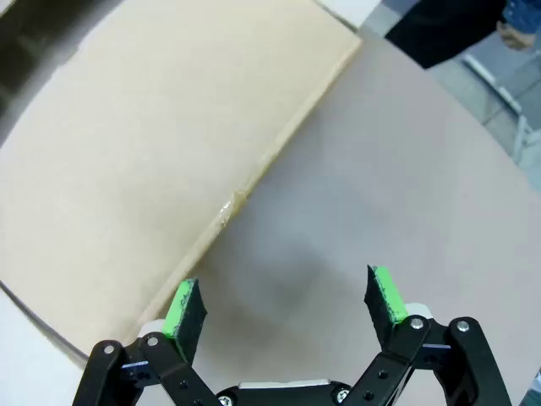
Which has the lower depth value, point x=489, y=117 or point x=73, y=145? Answer in a sentence.
It's point x=73, y=145.
How far does point x=75, y=156 sit from point x=489, y=117? (in inches) Round it. Answer in a sentence.
I'd say 71 inches.
Checking: how far is point x=427, y=86 from my camera right now? (in inches) Round it. Answer in a sentence.
The camera is 11 inches from point x=427, y=86.
